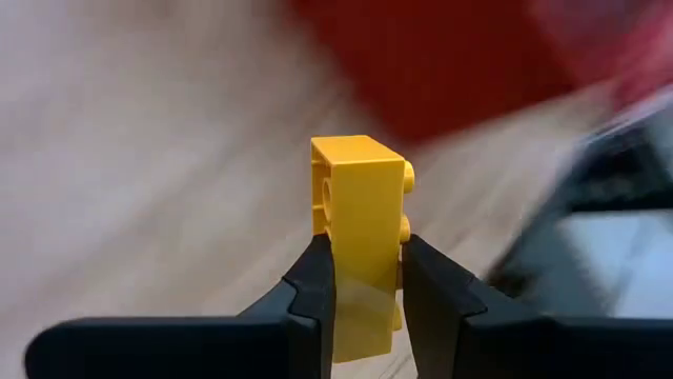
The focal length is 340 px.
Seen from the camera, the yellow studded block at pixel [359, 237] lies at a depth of 9.5 centimeters.
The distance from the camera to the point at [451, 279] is 7.2 centimeters.
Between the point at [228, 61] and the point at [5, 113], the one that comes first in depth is the point at [5, 113].
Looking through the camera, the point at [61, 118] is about 21.4 centimeters away.
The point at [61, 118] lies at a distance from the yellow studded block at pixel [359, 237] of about 22.6 centimeters.
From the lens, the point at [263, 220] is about 26.5 centimeters away.
